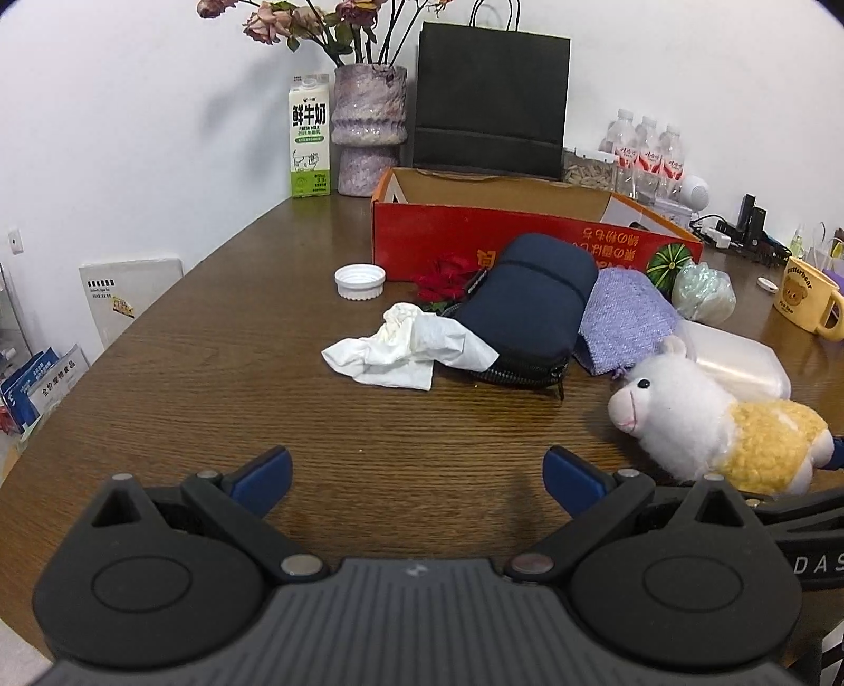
Question: How far into the scene is the white tissue, counting from the camera (cm)? Round it.
Answer: 22 centimeters.

Question: Judging from the image, how far is the dark blue pouch at x=526, y=308 from the white bottle cap at x=358, y=282 (cm)? Round it.
Answer: 14 centimeters.

Question: Measure the width of the white bottle cap at x=358, y=282 from the image. I need it in cm. Round it.
Answer: 4 centimeters.

Question: How far would I have to move to get from the milk carton at x=309, y=91 to the white tissue at x=396, y=358 in a straight line (cm)? Round it.
Answer: 59 centimeters.

